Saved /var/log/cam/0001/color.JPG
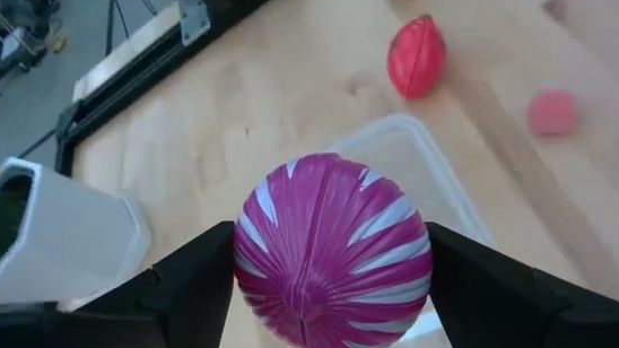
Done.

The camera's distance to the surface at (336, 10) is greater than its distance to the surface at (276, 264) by 34.4 cm.
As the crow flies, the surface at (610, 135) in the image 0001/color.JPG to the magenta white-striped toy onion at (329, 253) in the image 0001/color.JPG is 25.8 cm.
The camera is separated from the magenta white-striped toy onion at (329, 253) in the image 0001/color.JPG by 8.2 cm.
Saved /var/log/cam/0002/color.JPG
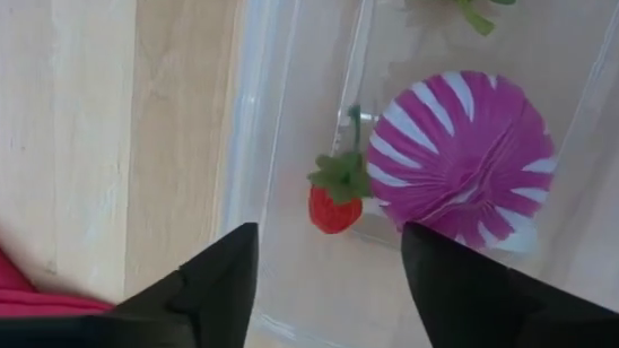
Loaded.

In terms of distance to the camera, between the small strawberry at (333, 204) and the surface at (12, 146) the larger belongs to the surface at (12, 146).
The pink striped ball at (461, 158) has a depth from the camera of 9.9 cm.
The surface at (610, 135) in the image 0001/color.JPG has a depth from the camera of 24.6 cm.
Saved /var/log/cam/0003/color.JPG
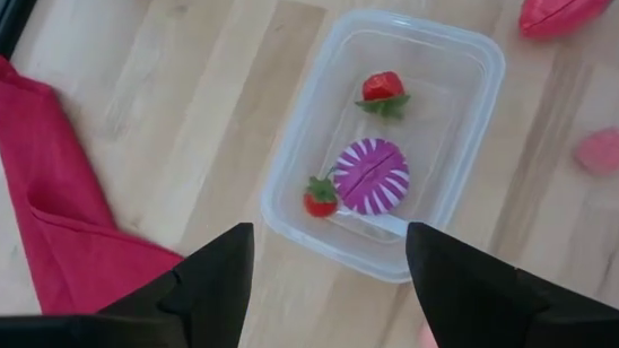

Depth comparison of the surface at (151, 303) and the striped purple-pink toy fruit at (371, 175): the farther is the striped purple-pink toy fruit at (371, 175).
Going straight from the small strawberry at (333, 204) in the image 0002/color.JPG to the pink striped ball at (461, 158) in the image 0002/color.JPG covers 5.9 cm.
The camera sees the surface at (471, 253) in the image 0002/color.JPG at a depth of 8.3 cm.
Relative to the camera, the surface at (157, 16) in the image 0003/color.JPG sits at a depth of 37.2 cm.
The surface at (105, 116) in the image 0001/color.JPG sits 59.1 cm from the camera.
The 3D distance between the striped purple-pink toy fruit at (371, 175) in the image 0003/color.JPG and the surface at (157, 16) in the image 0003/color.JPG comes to 28.5 cm.
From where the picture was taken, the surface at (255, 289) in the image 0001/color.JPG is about 8.9 cm away.
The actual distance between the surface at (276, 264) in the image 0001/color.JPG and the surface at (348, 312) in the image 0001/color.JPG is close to 2.0 cm.
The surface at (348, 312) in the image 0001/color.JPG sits 8.4 cm from the camera.
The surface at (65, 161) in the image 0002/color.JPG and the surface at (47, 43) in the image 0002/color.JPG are 5.8 cm apart.
